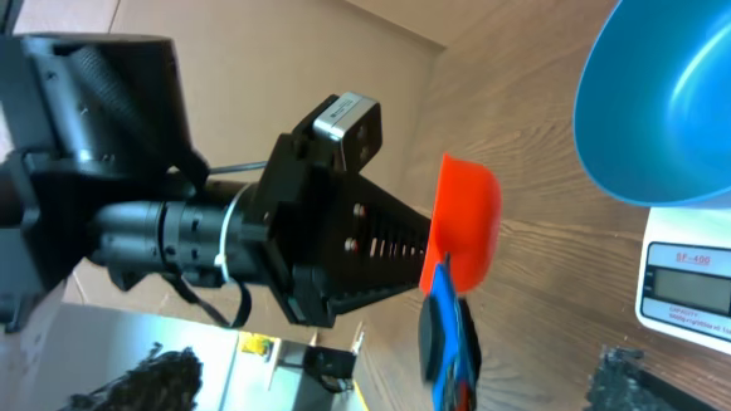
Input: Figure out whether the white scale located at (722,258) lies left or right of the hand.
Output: Right, judging by the image.
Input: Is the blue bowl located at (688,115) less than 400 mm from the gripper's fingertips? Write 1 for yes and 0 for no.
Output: 1
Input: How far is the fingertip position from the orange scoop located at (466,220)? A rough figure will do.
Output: 0.09 m in a straight line.
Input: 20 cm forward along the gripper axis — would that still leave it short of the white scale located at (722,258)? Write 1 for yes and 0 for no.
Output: 0
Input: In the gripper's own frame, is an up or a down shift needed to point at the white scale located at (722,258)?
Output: You'd move down.
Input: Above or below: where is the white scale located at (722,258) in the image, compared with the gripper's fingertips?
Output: The white scale located at (722,258) appears above the gripper's fingertips in the image.
